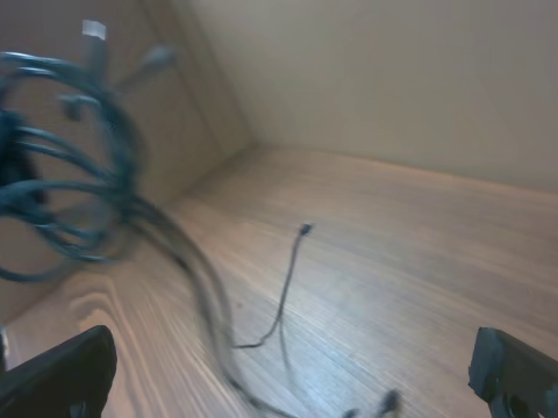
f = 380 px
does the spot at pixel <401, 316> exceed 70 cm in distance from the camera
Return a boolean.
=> False
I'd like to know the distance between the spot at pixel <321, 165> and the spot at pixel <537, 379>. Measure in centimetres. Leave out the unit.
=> 83
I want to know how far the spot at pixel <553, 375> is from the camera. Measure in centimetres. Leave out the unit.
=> 7
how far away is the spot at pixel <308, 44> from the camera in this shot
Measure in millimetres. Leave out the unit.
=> 753
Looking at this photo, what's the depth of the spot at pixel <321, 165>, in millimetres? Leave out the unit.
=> 887
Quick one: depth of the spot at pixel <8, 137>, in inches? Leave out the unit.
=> 8
